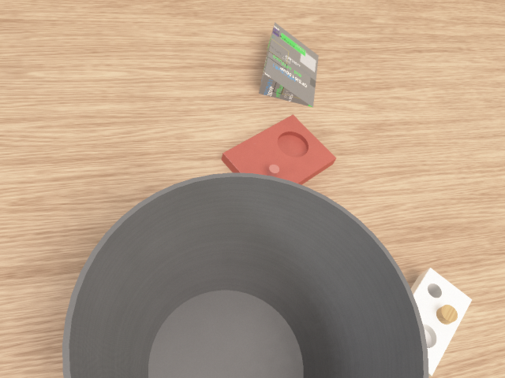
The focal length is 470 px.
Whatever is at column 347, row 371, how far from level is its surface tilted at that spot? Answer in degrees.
68 deg.
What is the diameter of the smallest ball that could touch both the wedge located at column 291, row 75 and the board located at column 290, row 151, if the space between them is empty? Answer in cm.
2.9 centimetres.
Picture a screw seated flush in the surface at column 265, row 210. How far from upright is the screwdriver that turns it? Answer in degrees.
71 deg.
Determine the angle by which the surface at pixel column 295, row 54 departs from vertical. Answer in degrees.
64 deg.
